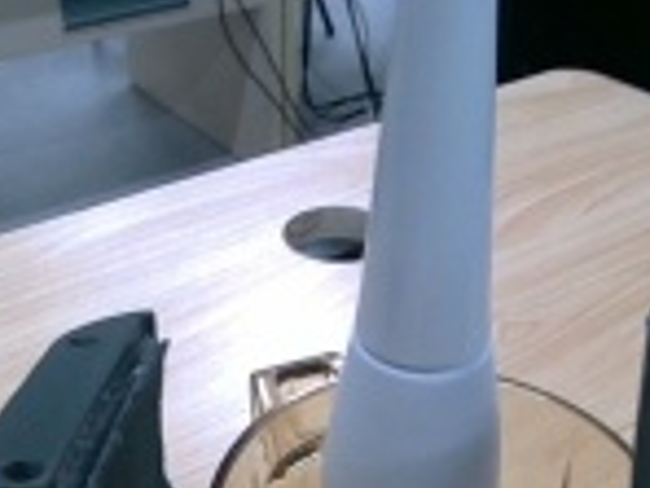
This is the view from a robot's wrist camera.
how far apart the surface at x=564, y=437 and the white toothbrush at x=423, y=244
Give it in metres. Close to 0.079 m.
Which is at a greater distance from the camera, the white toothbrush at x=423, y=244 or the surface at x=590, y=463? That's the surface at x=590, y=463.
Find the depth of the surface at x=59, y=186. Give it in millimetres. I'd say 1664 mm.
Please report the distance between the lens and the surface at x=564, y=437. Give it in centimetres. Somewhere near 17.5 cm.
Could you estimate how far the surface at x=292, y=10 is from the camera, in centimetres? Its depth is about 162.3 cm.
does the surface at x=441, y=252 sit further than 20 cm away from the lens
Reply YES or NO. NO.
